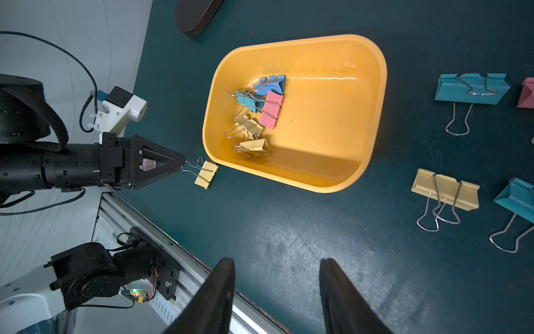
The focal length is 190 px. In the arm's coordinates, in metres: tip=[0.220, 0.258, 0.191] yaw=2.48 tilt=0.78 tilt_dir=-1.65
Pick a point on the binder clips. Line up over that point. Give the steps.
Binder clips: at (270, 112)
Going straight down, the gripper lands at: (337, 225)
Offset right in the picture ≈ -0.090 m
Offset up in the picture ≈ 0.159 m
Picture right, in the arm's axes = (cos(yaw), sin(yaw)) = (cos(2.48), sin(2.48)) = (-0.789, 0.614)
Picture up, in the arm's axes = (-sin(yaw), cos(yaw)) = (-0.614, -0.789)
Move = offset right × picture right + offset up × picture up = -0.090 × (-0.789, 0.614) + 0.159 × (-0.614, -0.789) = (-0.027, -0.181) m
Goal = tip + move = (0.220, 0.258) + (-0.027, -0.181) = (0.193, 0.077) m
Length of the move = √((-0.027)² + (-0.181)²) = 0.183 m
Lined up before moving (within 0.02 m)? 0.183 ≥ 0.02, so no
